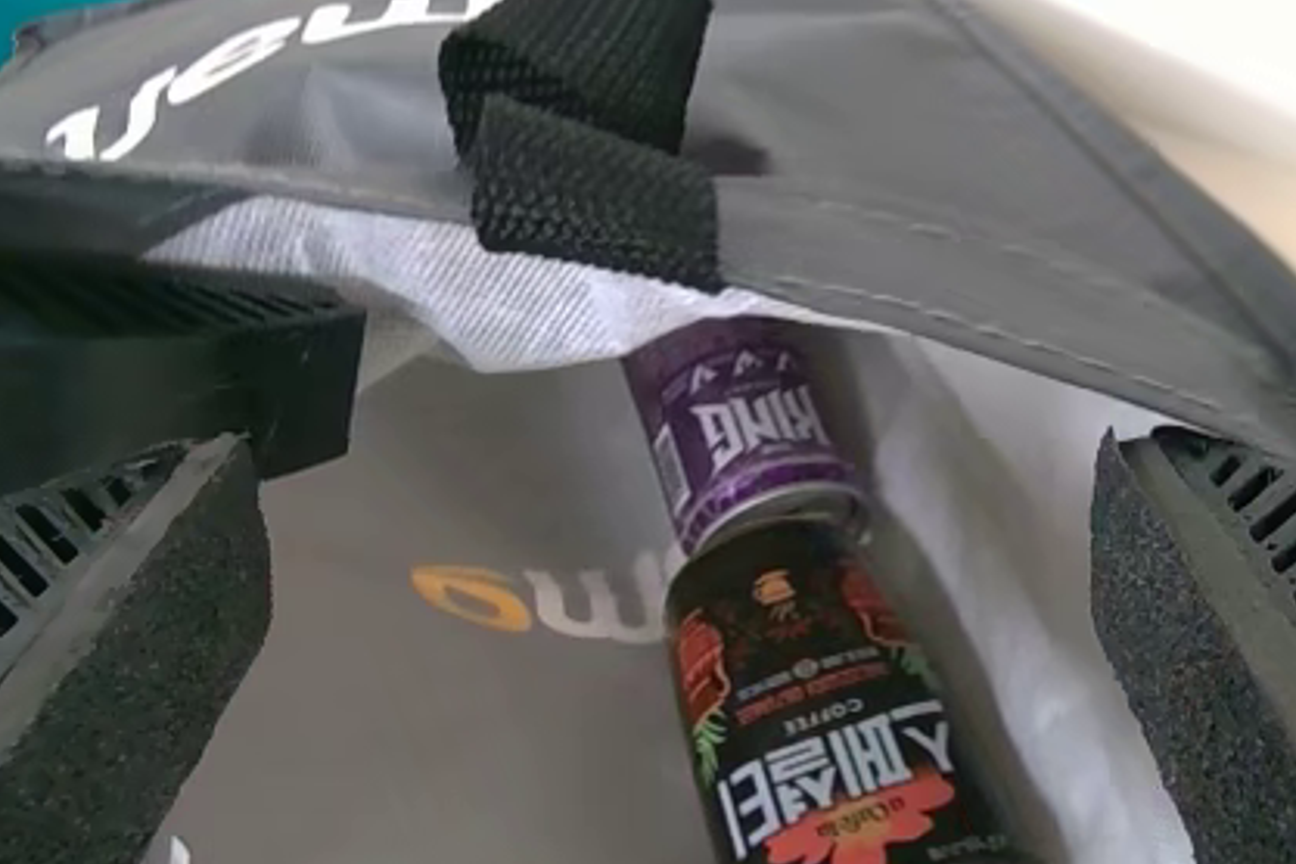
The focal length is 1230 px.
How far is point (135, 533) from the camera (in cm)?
9.5
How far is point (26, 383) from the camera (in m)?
0.134
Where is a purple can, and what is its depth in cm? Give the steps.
Pixel: (744, 449)
Endpoints: (657, 462), (820, 411)
Span in the image = √((820 - 657)² + (462 - 411)²) = 171 px
Physical span ≈ 4.9 cm
Depth = focal length × physical span / span in the image = 1230 × 4.9 / 171 = 35.2 cm
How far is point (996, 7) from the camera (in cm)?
44.6
